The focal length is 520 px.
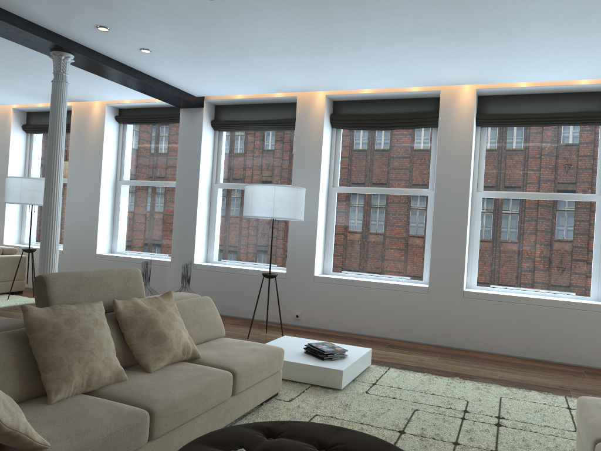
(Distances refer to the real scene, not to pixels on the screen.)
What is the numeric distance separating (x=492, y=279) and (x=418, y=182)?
1.48 metres

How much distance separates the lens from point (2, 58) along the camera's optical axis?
5.96 m

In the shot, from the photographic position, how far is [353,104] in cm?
685

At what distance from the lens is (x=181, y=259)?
7.46 meters

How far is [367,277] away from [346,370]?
2.69 m

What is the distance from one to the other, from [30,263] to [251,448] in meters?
7.71

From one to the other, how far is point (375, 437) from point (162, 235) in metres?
6.23

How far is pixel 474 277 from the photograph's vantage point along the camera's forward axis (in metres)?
6.26

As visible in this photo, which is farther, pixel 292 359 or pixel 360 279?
pixel 360 279

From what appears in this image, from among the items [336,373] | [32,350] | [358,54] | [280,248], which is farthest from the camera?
[280,248]

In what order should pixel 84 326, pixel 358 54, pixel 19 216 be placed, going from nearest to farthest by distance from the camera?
pixel 84 326
pixel 358 54
pixel 19 216

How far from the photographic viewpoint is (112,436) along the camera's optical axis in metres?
2.23

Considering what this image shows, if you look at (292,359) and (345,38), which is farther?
(345,38)

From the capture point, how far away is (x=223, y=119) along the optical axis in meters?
7.59

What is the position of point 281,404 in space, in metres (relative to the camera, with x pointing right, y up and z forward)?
(-0.14, -1.27, 3.70)

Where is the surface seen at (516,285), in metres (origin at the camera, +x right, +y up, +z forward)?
(2.53, -0.70, 6.08)

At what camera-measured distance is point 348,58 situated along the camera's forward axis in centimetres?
520

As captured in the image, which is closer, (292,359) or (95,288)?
(95,288)

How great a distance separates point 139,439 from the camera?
2.39 metres

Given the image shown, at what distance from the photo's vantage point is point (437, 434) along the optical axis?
3.30 meters

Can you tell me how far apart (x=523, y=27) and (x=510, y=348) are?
3.40m

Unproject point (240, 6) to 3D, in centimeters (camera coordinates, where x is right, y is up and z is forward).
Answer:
(-47, 173, 413)

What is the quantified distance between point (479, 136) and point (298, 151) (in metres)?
2.26
